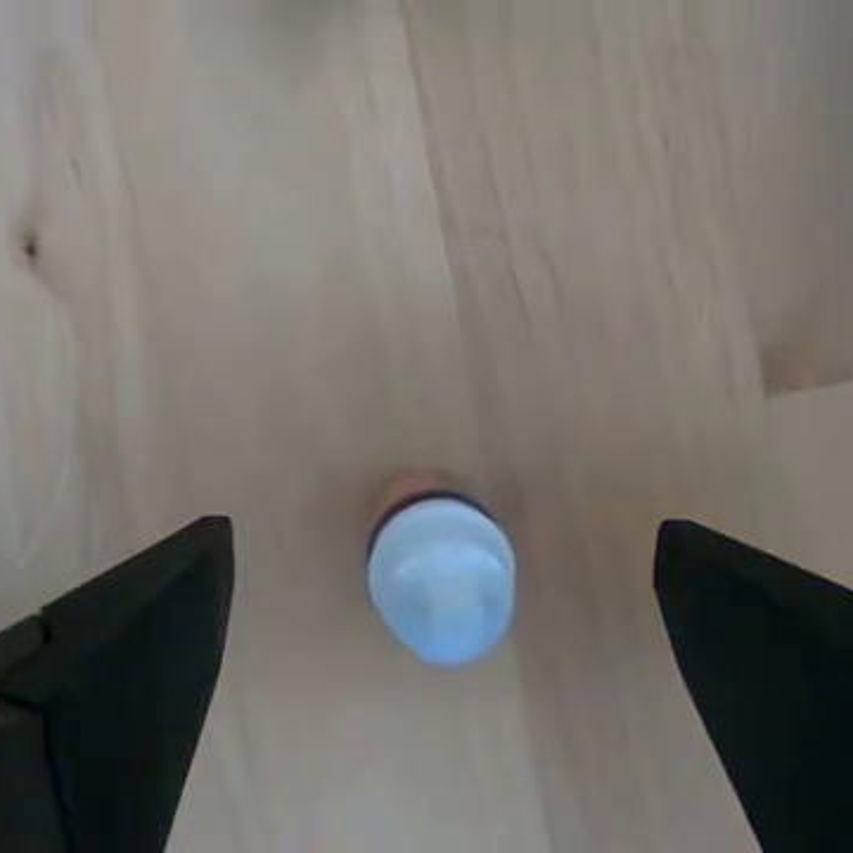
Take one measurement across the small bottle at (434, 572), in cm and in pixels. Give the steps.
Physical size ~ 1.8 cm
Edge pixels: (386, 622), (489, 518)
Size in pixels = sqrt((489 - 386)**2 + (622 - 518)**2) = 146 px
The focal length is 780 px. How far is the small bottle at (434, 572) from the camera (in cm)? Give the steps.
Distance = focal length * physical size / size in pixels = 780 * 1.8 / 146 = 9.6 cm
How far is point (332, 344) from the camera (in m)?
0.12
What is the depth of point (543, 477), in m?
0.12
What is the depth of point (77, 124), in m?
0.12
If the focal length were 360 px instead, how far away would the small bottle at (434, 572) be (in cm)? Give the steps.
Distance = focal length * physical size / size in pixels = 360 * 1.8 / 146 = 4.4 cm
